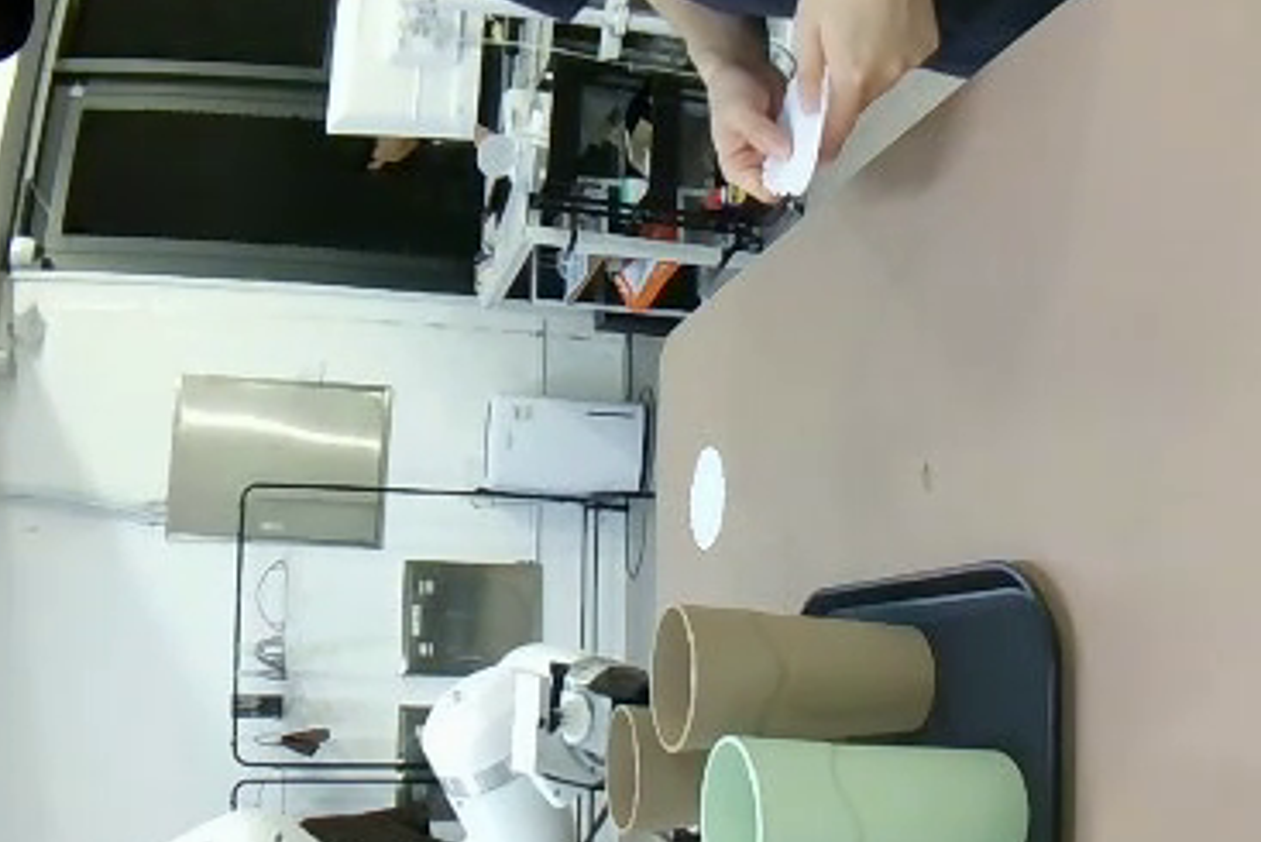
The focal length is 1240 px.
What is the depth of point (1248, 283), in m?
0.479
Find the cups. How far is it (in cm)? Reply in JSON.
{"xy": [888, 823], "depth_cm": 59.9}
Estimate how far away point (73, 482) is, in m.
4.243
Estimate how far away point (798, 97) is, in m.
0.721
